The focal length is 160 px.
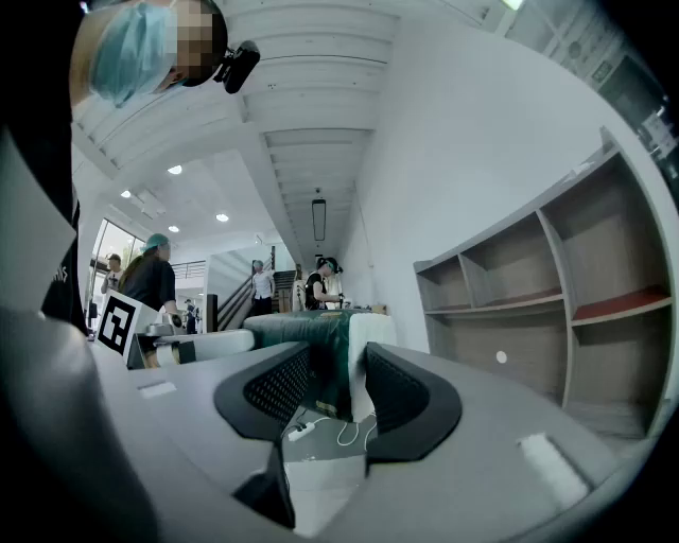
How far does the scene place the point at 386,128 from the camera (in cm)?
109.8

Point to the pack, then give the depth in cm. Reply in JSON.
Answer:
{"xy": [330, 365], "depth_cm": 9.5}

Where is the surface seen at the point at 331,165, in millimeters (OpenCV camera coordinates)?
(-130, -1327, 1912)

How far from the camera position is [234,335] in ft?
0.435

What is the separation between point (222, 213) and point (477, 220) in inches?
169.51

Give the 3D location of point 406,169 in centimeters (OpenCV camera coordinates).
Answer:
(45.2, -67.2, 96.3)

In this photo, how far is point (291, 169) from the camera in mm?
1855

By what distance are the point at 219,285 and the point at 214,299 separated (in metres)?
0.468

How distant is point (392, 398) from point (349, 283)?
3.340 m

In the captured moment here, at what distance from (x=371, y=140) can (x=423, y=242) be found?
4.359 feet

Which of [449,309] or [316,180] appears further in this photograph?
[316,180]

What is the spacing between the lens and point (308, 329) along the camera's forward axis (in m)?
0.108

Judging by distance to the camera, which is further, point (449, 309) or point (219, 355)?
point (449, 309)

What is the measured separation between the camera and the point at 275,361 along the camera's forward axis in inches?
2.73

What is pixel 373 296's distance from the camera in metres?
1.924

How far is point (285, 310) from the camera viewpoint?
7.686ft

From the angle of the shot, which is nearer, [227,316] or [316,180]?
[316,180]

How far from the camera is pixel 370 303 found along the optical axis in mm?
2050
